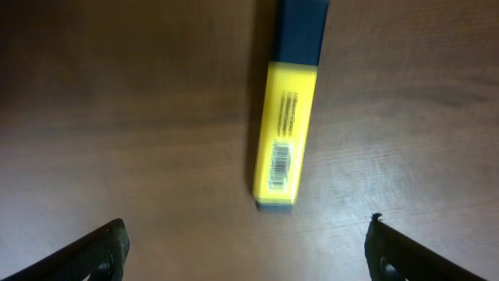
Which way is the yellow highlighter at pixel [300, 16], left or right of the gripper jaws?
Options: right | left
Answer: right
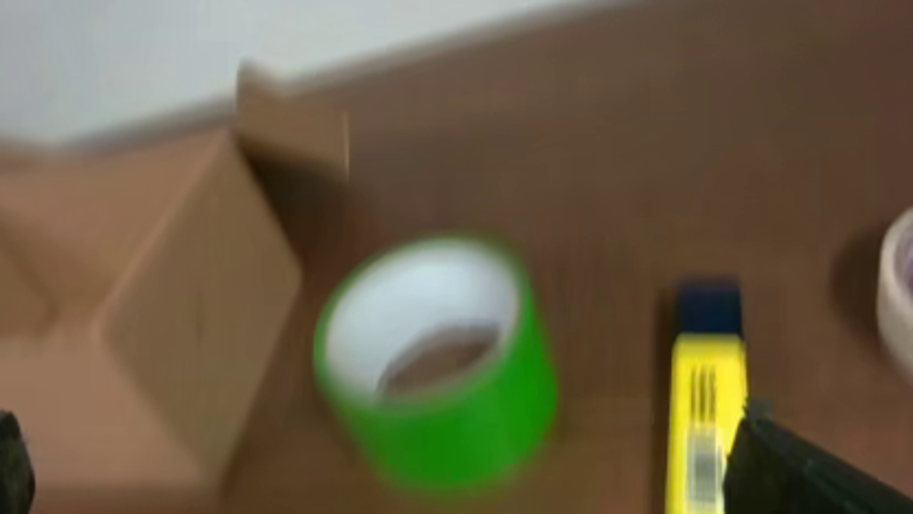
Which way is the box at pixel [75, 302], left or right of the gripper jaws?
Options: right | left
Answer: left
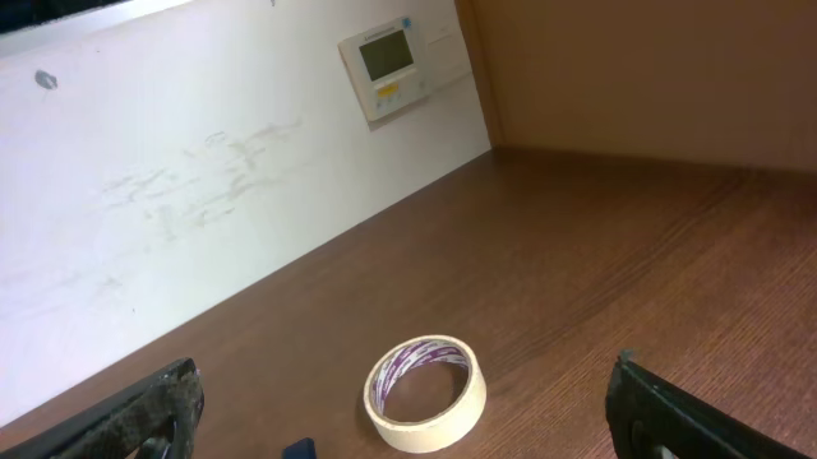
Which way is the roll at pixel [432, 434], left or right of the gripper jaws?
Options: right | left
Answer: right
